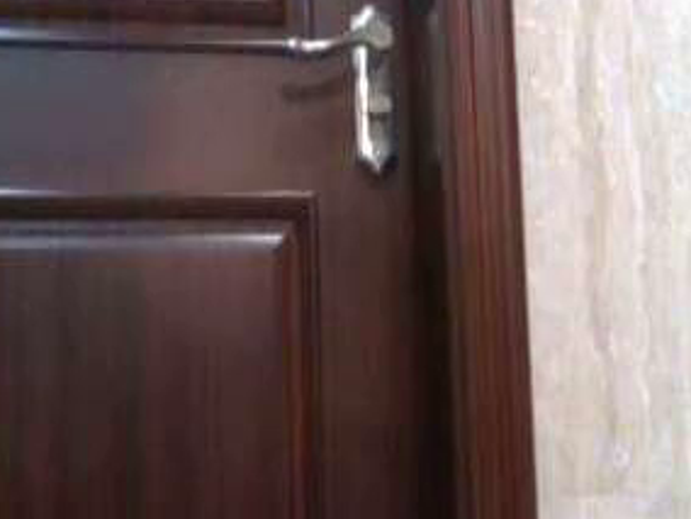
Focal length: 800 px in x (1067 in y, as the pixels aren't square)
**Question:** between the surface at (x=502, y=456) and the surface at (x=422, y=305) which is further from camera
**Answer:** The surface at (x=422, y=305).

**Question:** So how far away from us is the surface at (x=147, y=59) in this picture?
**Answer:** Roughly 883 millimeters.

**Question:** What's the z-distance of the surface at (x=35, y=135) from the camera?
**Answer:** Roughly 842 millimeters.

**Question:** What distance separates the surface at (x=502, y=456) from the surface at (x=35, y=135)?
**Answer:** Roughly 546 millimeters.

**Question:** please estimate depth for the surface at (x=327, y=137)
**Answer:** Roughly 908 millimeters.

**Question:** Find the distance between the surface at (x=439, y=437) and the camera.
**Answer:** Roughly 814 millimeters.

